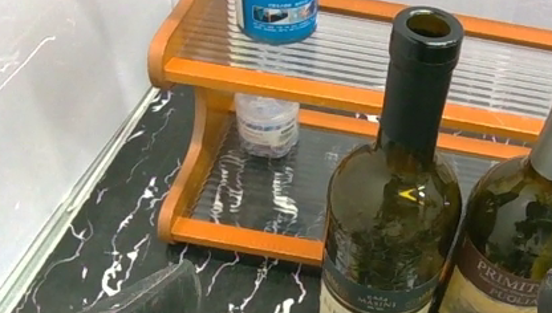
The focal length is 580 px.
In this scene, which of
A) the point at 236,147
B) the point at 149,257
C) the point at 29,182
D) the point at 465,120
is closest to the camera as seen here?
the point at 465,120

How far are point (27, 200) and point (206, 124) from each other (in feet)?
0.56

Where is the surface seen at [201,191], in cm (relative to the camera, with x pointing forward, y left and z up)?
(55.3, 6.7, -3.4)

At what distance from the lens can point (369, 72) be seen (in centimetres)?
44.2

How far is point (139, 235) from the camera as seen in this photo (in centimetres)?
52.3

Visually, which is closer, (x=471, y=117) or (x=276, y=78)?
(x=471, y=117)

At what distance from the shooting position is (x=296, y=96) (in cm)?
41.3

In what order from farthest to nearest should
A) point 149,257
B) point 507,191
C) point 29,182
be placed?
point 29,182 > point 149,257 > point 507,191

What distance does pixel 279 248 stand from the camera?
1.585 feet

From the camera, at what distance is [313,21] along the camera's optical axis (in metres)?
0.47

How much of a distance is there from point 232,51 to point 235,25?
0.103 ft

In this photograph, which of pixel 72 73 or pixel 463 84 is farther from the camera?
pixel 72 73

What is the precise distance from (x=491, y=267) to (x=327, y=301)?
4.24 inches

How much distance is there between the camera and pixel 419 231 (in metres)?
0.28

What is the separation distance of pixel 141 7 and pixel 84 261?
30.8cm

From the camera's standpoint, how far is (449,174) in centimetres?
29.2

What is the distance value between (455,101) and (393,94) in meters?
0.19

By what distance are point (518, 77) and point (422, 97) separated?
0.24m

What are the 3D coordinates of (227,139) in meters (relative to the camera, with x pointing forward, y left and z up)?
(0.597, 0.045, 0.015)

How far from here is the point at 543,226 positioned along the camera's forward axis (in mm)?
270

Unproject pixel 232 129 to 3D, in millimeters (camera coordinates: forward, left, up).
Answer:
(610, 41, 27)

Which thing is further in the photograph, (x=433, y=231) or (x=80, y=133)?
(x=80, y=133)

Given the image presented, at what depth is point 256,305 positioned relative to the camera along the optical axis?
18.39 inches
